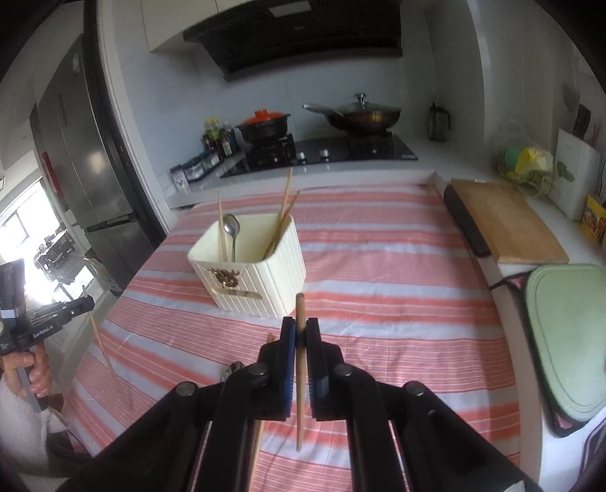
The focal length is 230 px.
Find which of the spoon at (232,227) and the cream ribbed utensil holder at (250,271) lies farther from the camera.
the spoon
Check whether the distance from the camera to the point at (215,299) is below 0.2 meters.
no
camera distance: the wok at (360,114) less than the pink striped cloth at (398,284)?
no
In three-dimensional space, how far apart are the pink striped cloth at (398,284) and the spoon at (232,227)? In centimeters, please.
30.9 centimeters
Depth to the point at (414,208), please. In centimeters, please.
53.2 centimeters
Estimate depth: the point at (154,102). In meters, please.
0.678 meters
